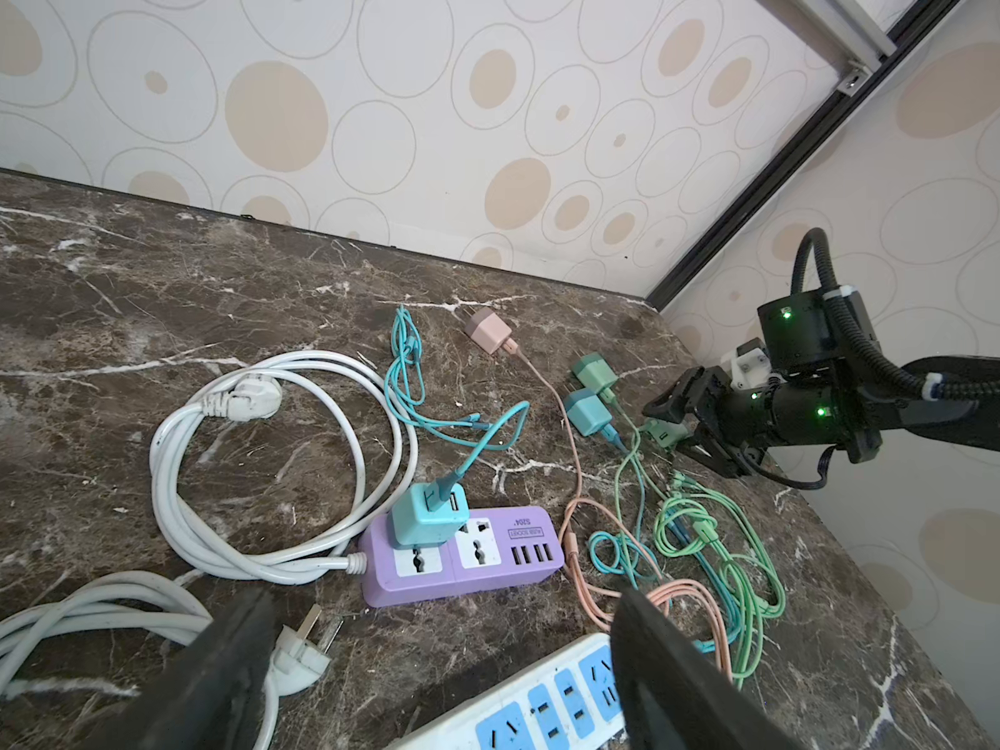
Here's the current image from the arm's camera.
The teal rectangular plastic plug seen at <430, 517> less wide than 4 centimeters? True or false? False.
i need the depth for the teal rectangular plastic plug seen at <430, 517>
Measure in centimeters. Depth: 26.0 centimeters.
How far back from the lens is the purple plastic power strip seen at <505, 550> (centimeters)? 32.0 centimeters, roughly.
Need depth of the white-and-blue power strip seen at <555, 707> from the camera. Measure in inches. Roughly 10.5 inches.
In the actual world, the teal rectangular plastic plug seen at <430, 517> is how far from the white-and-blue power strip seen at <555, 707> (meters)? Roughly 0.140 meters in a straight line.
